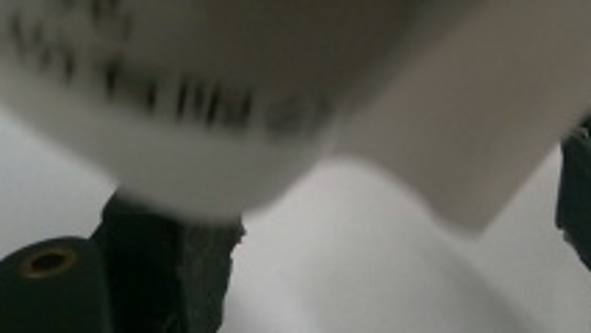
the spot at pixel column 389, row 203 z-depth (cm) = 14.1
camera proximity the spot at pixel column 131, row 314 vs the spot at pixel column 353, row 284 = spot at pixel column 131, row 314
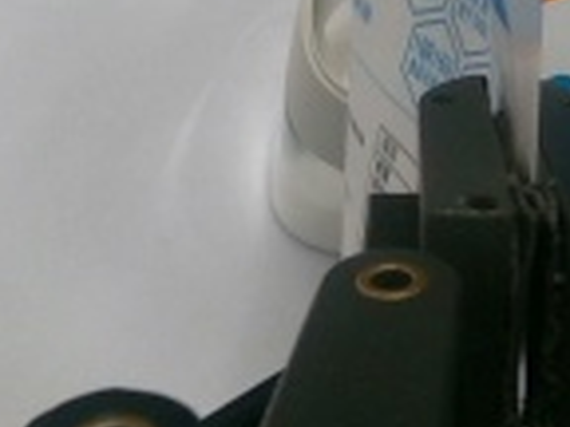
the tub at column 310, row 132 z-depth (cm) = 22.3
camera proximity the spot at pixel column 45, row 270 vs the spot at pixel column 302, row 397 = spot at pixel column 302, row 397
